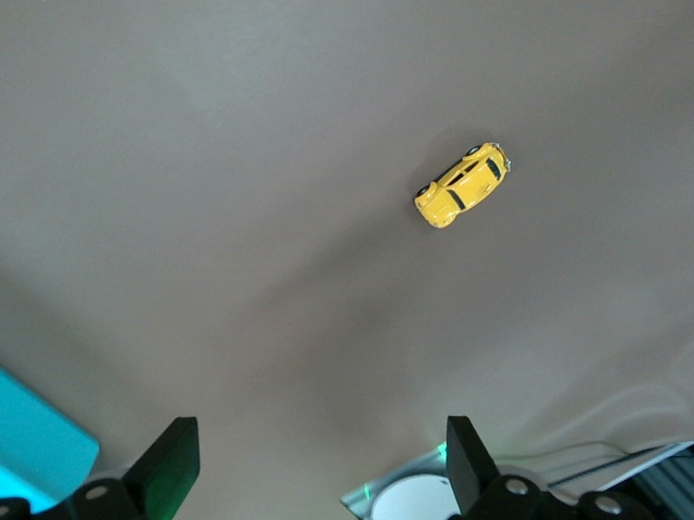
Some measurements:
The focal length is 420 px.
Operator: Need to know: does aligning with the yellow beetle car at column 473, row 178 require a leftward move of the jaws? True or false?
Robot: false
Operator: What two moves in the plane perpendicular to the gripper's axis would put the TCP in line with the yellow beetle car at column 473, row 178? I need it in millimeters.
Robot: right 138 / up 128
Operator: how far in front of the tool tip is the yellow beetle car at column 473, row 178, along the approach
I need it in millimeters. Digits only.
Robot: 287
